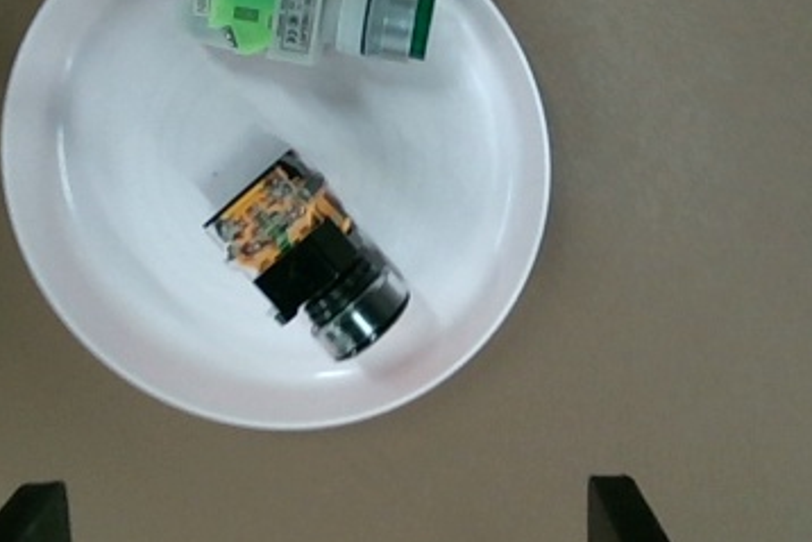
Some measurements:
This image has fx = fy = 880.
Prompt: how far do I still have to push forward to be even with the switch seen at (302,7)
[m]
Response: About 0.115 m, forward only.

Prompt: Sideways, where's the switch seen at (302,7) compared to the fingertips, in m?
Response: Just about 0.013 m to the left.

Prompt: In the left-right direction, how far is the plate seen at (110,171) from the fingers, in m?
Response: About 0.086 m to the left, I think.

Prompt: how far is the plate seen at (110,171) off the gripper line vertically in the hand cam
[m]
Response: 0.043 m up in the tool frame.

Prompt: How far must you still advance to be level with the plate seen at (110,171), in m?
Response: 0.156 m or so.

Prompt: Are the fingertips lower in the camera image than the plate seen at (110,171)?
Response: Yes.

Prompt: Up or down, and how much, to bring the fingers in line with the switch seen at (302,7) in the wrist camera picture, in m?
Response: Target offset 0.097 m up.

